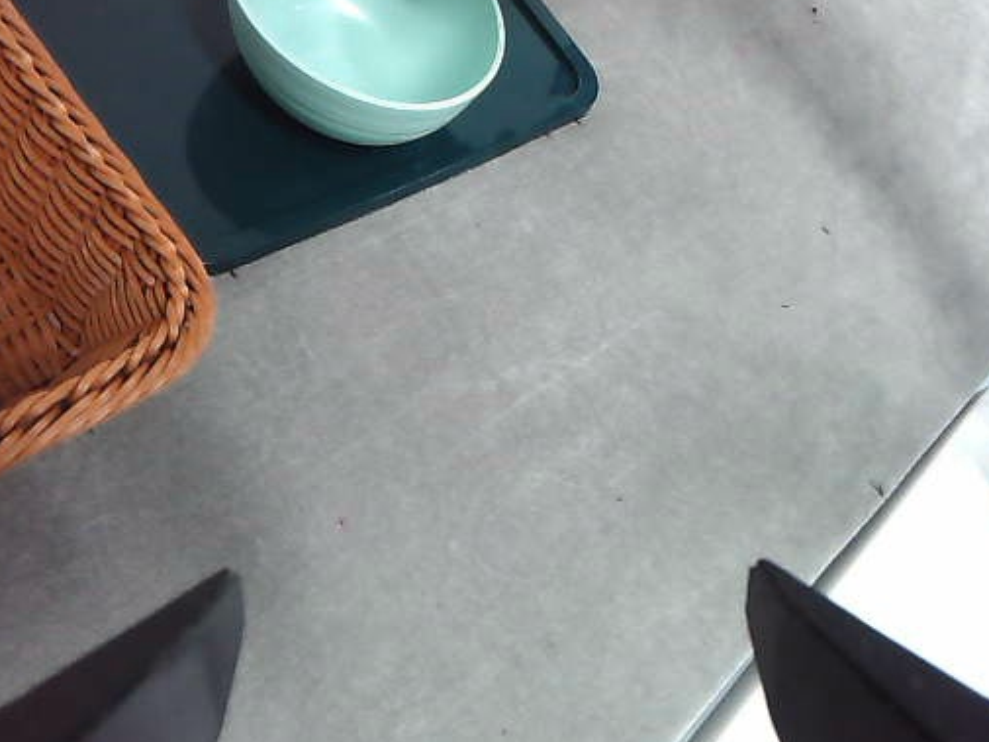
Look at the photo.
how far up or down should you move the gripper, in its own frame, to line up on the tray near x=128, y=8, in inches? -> 3.4 inches up
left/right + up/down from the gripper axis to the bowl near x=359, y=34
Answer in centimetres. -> 6.9 centimetres to the left / 7.5 centimetres up
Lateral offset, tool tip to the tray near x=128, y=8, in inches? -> 6.4 inches to the left
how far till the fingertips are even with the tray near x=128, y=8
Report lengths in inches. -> approx. 12.5 inches
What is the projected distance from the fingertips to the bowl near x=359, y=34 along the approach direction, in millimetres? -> approx. 361 millimetres
